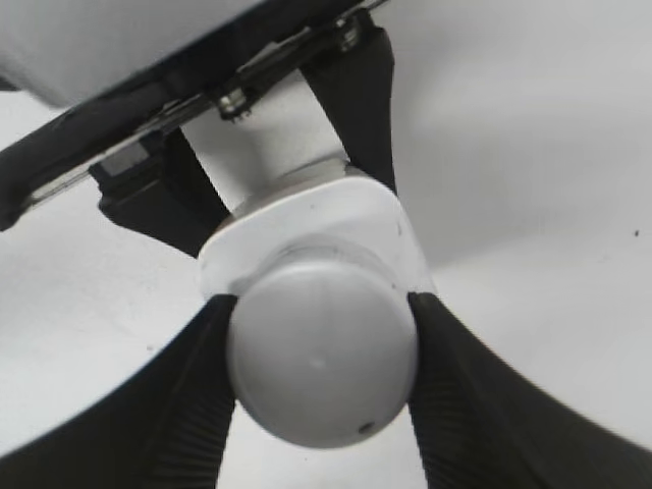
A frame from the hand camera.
Query: Estimate the camera's range to point (x=440, y=227). I need it in m. Just the number.
Result: 0.228
Query: Point (x=19, y=204) and point (x=599, y=400): which one is nearer to the camera?
Result: point (x=19, y=204)
Query: Judging from the image, how far is point (x=144, y=124) from point (x=382, y=305)? I need it in m. Just the number.
Result: 0.103
Query: Give me the difference in range between point (x=144, y=124) and point (x=430, y=351), the first being farther. I need it in m. Just the number.
Result: 0.060
Query: Compute the depth of point (x=46, y=312) in camera coordinates. I need it in m. Just the number.
Result: 0.237
